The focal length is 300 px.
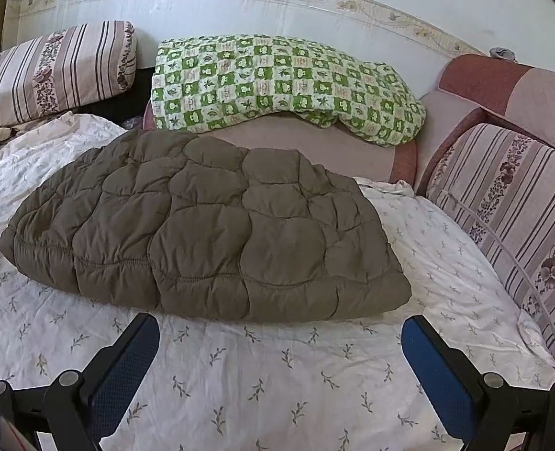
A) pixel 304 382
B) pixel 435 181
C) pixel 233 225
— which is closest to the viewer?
pixel 304 382

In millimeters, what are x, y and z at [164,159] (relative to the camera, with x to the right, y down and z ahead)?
(-160, -94, 390)

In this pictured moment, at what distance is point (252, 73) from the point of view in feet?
2.099

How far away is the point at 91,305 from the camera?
0.967ft

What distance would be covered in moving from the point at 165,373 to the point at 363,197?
1.309ft

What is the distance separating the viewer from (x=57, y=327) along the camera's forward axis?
248 millimetres

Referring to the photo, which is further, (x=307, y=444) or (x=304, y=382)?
(x=304, y=382)

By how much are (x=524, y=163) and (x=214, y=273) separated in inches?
26.93

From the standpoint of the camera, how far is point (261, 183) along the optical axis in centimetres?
42.7

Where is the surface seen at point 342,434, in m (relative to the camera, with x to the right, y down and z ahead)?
(0.062, 0.201, 0.227)

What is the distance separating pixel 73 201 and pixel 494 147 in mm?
885

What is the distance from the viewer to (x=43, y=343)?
0.224 metres

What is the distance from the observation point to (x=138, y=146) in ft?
1.358

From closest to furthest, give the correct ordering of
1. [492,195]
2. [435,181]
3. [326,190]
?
1. [326,190]
2. [492,195]
3. [435,181]

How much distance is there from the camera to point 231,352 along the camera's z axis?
11.59 inches

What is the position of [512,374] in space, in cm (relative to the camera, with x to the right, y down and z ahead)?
(34.3, 21.6, 28.5)

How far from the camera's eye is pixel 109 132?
681mm

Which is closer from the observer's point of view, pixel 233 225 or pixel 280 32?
pixel 233 225

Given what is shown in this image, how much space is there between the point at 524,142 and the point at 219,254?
0.715 m

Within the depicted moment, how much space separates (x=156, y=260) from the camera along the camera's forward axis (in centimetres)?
27.8

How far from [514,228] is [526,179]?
0.115 m

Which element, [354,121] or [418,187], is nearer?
[354,121]

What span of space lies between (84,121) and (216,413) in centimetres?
82.1
